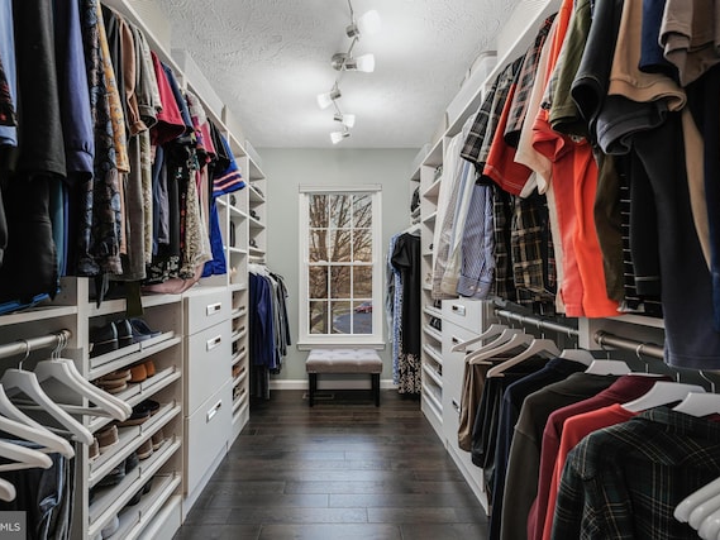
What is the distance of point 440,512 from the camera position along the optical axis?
6.64 ft

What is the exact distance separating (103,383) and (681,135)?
175 centimetres

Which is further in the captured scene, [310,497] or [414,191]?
[414,191]

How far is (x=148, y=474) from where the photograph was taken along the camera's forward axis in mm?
1553

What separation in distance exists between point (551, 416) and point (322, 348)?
3.33m

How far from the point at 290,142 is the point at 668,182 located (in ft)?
12.2

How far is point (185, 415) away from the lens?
1894 millimetres

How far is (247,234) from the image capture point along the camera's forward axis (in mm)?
3172

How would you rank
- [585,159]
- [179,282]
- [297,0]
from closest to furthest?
[585,159]
[179,282]
[297,0]

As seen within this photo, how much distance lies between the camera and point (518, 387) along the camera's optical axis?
126 centimetres

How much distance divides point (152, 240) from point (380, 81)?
7.20 feet

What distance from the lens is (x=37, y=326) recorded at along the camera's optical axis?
3.58 feet

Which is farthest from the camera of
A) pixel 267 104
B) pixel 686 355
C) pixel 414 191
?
pixel 414 191

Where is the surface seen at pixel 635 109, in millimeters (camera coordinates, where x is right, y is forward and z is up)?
(495, 759, 289)

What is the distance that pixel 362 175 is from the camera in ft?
14.0

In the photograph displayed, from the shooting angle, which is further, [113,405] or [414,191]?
[414,191]

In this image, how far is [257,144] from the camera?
412 cm

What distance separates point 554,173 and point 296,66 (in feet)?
7.01

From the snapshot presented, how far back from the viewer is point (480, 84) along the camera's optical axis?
208cm

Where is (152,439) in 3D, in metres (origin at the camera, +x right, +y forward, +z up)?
(-0.91, 1.76, -0.74)

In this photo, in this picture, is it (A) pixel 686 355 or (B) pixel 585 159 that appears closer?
(A) pixel 686 355

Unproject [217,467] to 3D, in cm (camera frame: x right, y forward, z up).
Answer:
(-85, 241, -118)

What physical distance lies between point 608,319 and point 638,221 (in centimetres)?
54
